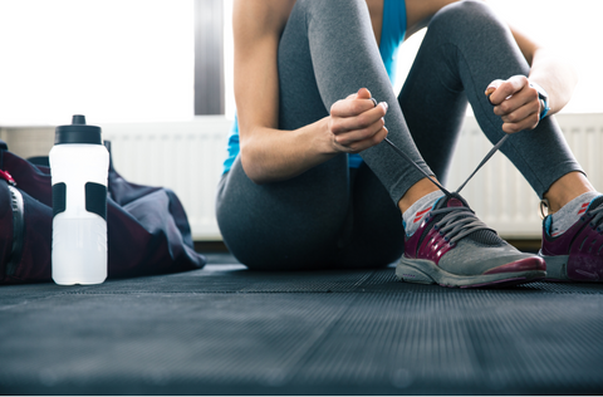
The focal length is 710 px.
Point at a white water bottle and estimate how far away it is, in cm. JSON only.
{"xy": [79, 204], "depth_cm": 115.4}
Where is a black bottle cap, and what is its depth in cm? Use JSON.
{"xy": [78, 132], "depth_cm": 114.7}
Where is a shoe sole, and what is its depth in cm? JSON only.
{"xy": [460, 280], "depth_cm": 99.9}
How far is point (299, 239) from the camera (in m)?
1.29
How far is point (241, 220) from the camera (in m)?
1.30
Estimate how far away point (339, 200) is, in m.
1.26
